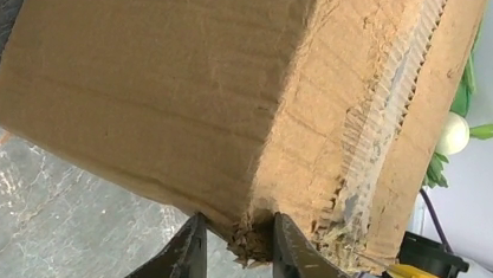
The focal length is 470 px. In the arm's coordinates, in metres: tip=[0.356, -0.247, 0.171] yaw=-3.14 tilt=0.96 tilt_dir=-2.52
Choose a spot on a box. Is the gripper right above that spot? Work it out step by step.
Box: pixel (241, 49)
Where the gripper would land: (237, 223)
Gap right in the image ~ 0.015 m
Gap up in the image ~ 0.053 m
Image right, in the arm's axes = (cos(yaw), sin(yaw)) = (cos(-3.14), sin(-3.14)) = (-1.000, -0.002)
Image up, in the arm's axes = (-sin(yaw), cos(yaw)) = (0.002, -1.000)
Move = gap right * image right + gap up * image up = 0.015 * (-1.000, -0.002) + 0.053 * (0.002, -1.000) = (-0.015, -0.053) m
New position = tip + move = (0.356, -0.247) + (-0.015, -0.053) = (0.341, -0.300) m
Length of the move = sqrt((-0.015)**2 + (-0.053)**2) = 0.055 m
Lined up (within 0.02 m)? 0.055 >= 0.02, so no
